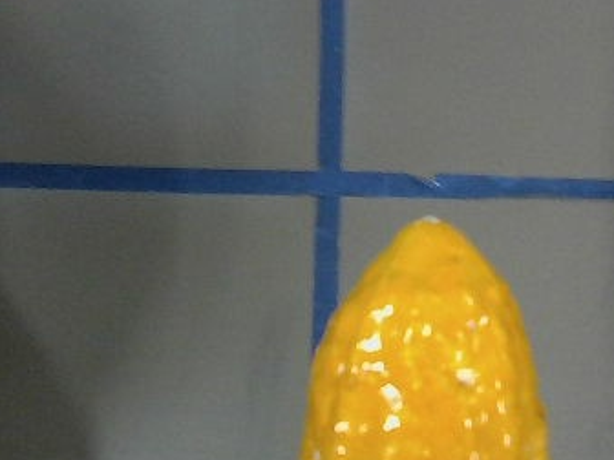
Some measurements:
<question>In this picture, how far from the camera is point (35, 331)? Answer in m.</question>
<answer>0.339 m</answer>
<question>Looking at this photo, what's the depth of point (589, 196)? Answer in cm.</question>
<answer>32.5 cm</answer>
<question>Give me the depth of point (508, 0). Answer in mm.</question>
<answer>333 mm</answer>
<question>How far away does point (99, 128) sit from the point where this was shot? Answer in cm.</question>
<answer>34.2 cm</answer>
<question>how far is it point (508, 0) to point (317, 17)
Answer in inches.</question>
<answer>3.0 in</answer>
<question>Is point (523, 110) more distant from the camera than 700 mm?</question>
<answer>Nope</answer>
